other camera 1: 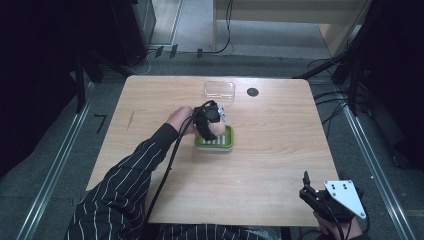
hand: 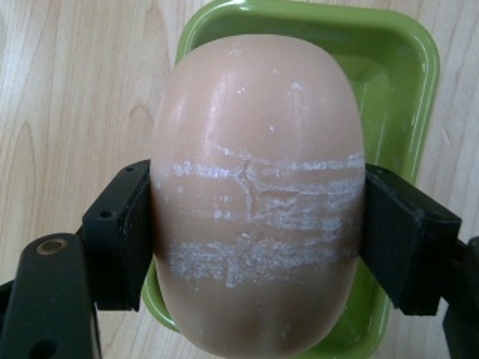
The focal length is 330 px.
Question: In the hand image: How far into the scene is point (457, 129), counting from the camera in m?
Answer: 0.144

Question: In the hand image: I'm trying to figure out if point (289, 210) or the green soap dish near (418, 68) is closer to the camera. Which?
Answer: point (289, 210)

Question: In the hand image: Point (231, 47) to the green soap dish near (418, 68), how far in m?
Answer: 0.071

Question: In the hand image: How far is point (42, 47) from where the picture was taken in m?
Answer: 0.163

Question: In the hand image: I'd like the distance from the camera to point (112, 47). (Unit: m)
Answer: 0.159

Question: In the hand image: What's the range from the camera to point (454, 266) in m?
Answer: 0.072

